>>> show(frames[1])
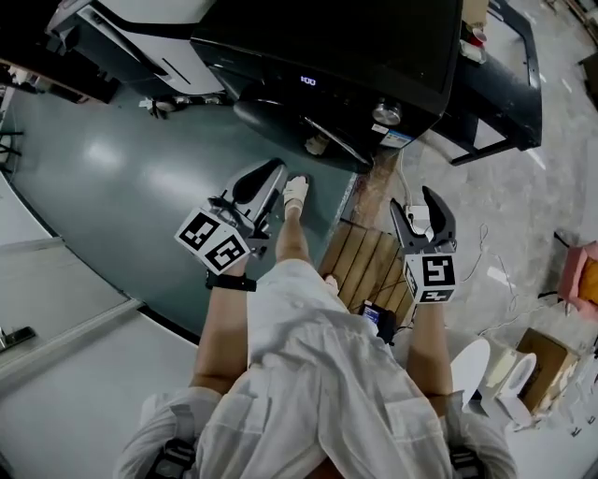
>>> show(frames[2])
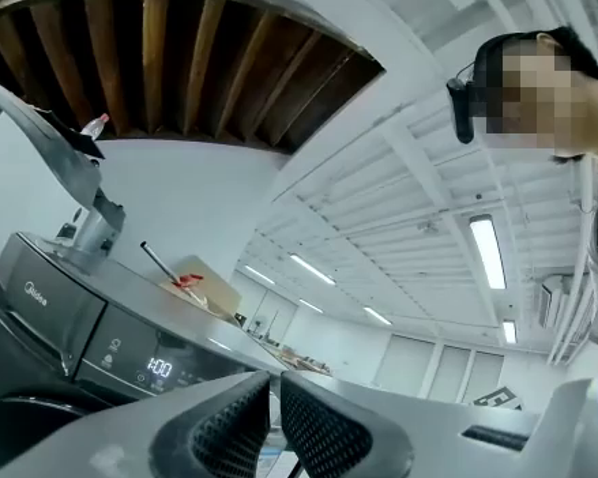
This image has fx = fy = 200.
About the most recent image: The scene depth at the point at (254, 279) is five hundred twenty-eight centimetres.
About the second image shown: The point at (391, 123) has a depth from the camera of one hundred thirty-one centimetres.
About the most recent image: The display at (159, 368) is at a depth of twenty centimetres.
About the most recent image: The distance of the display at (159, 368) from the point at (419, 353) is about six hundred twenty-seven centimetres.
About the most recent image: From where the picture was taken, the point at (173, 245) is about one hundred forty-eight centimetres away.
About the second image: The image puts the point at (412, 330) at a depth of four hundred eighty-eight centimetres.
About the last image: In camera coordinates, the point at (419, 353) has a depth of four hundred sixty-three centimetres.
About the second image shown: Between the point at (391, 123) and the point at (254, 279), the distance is four hundred seventy-six centimetres.
